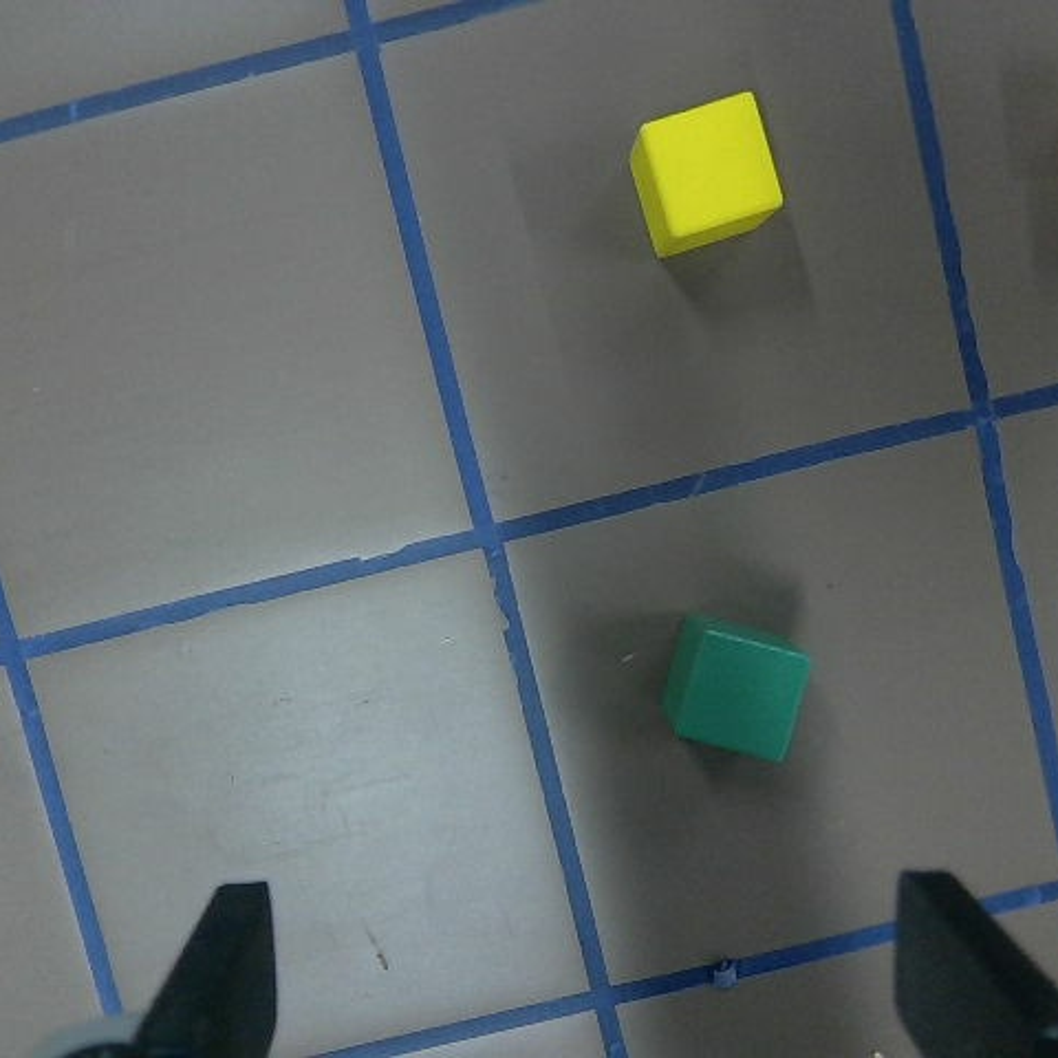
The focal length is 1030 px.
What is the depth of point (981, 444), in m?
0.48
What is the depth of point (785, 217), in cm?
47.2
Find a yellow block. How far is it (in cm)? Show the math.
Location: (704, 170)
Opposite edges: (639, 195), (770, 154)
Size in the image = √((770 - 639)² + (195 - 154)²) = 137 px
Real size ≈ 5.7 cm
Distance = focal length × real size / size in the image = 1030 × 5.7 / 137 = 42.9 cm
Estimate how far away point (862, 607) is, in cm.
49.6
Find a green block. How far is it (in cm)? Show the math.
Location: (735, 693)
Opposite edges: (719, 745), (750, 632)
Size in the image = √((750 - 719)² + (745 - 632)²) = 117 px
Real size ≈ 5.1 cm
Distance = focal length × real size / size in the image = 1030 × 5.1 / 117 = 44.9 cm
